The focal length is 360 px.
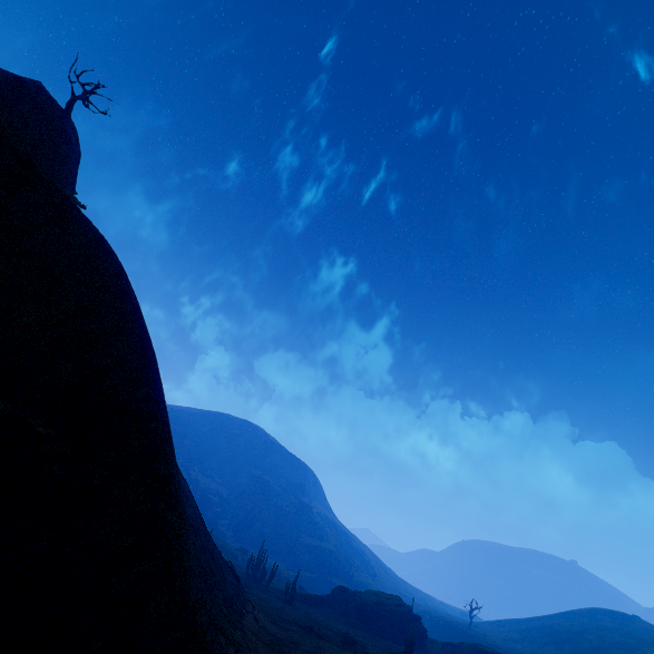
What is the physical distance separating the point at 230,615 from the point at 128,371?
15387 millimetres

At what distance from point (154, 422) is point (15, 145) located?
32.7ft

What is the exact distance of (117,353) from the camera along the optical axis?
35.7 ft

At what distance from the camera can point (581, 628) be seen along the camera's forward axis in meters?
76.0

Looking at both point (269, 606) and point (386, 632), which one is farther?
point (386, 632)

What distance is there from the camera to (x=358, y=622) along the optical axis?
4711cm

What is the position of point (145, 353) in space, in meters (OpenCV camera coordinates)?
(-6.11, 0.94, 11.77)

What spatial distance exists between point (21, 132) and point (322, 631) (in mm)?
42463

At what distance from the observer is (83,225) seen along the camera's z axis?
12213 millimetres

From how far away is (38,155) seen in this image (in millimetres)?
16511

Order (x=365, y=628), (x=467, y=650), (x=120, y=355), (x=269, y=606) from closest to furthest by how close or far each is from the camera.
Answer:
(x=120, y=355) → (x=269, y=606) → (x=365, y=628) → (x=467, y=650)

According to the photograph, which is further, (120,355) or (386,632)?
(386,632)

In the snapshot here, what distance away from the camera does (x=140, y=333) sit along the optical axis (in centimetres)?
1212

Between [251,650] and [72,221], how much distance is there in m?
19.6

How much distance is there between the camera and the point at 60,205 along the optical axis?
474 inches

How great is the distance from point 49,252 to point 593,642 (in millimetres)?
108173

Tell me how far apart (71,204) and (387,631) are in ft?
195

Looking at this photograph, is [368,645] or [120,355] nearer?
[120,355]

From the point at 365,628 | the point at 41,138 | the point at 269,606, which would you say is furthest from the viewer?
the point at 365,628

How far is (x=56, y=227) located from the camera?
1129cm

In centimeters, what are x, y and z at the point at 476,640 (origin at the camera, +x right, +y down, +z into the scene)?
(3020, 6365, 7084)

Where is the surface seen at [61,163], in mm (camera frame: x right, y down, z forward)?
(-13562, -8298, 18133)

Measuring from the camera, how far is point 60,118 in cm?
1920
